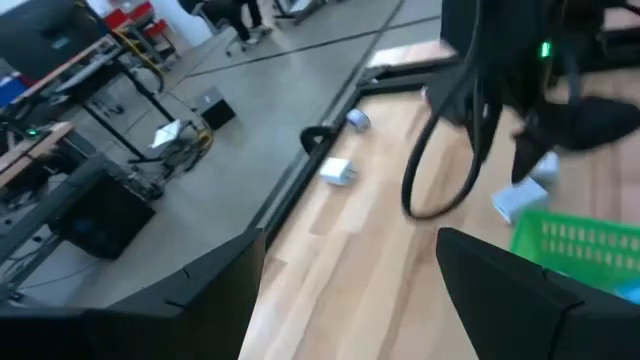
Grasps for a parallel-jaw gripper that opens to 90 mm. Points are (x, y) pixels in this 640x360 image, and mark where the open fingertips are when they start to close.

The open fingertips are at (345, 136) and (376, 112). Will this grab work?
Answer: Yes

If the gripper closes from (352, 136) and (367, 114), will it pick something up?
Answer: Yes

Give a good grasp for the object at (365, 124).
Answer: [[349, 130], [372, 117]]

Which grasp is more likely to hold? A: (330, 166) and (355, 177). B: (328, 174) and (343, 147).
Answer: A

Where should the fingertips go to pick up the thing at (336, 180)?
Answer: [[332, 196], [360, 158]]

